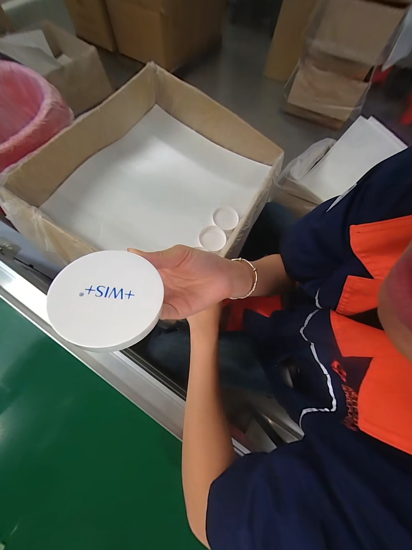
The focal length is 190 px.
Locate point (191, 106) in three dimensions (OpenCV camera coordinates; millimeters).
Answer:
(-44, -516, 587)

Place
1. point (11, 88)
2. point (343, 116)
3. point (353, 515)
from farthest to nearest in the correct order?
1. point (343, 116)
2. point (11, 88)
3. point (353, 515)

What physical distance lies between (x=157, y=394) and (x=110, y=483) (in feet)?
1.128

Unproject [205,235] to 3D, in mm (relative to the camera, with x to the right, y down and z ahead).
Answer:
(0, -112, 544)

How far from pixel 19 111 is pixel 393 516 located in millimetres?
1571

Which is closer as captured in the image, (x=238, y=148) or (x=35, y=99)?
(x=238, y=148)

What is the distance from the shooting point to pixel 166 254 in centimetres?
18.5

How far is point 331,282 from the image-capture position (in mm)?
280

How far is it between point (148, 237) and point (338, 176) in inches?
36.80

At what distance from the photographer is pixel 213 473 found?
9.29 inches

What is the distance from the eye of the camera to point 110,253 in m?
0.157

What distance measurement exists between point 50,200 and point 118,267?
0.496 metres

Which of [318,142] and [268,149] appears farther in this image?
[318,142]

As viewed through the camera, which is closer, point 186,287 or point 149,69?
point 186,287

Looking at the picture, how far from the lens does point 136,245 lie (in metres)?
0.515

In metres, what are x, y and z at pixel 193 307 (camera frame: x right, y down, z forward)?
(-0.013, 0.035, 0.208)

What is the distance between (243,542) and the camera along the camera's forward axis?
0.564 ft

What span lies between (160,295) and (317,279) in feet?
0.839

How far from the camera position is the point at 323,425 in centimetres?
21.1

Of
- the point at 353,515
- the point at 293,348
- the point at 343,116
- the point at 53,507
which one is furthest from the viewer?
the point at 343,116

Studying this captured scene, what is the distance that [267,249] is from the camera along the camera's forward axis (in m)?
0.830

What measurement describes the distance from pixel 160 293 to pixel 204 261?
0.075 meters

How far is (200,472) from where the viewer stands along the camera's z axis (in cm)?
23.8
